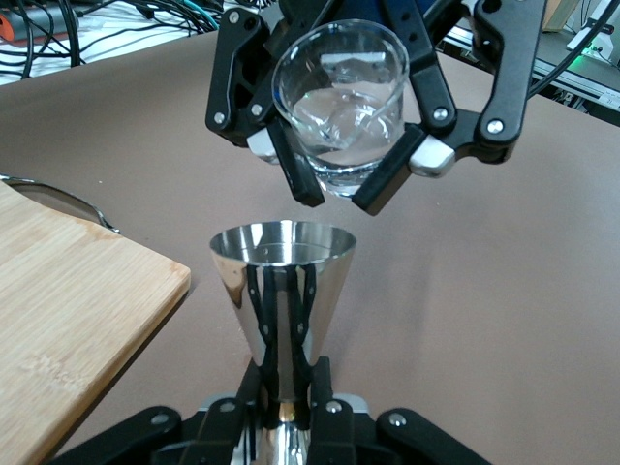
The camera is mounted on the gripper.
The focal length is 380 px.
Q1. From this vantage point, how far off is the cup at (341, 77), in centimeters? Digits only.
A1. 16.1

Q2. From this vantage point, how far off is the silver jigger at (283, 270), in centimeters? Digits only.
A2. 10.1

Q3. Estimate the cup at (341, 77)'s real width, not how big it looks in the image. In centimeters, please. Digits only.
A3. 6.0

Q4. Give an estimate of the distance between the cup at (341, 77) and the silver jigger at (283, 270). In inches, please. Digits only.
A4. 4.0

